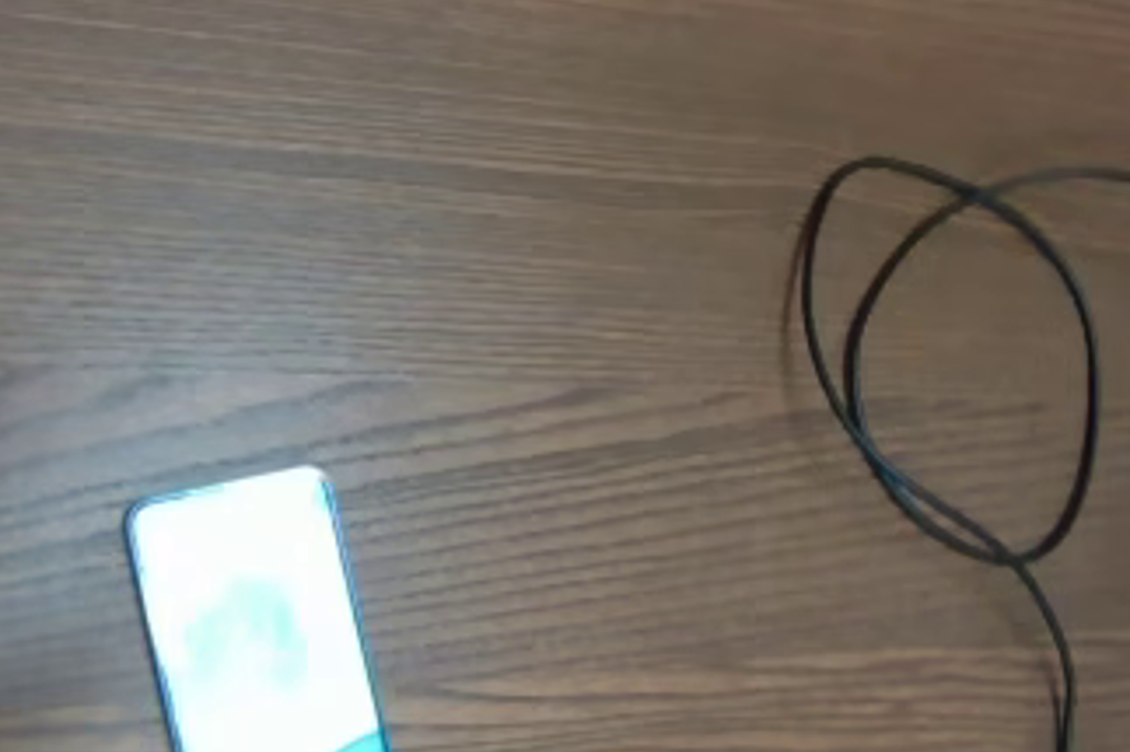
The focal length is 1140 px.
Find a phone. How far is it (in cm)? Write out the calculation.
Pixel: (236, 543)
Endpoints: (168, 726), (369, 681)
Apparent size = sqrt((369 - 168)**2 + (726 - 681)**2) = 206 px
True size ~ 7.4 cm
Distance = focal length * true size / apparent size = 1140 * 7.4 / 206 = 41.0 cm
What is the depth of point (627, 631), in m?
0.478
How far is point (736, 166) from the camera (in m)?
0.538
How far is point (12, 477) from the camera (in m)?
0.396
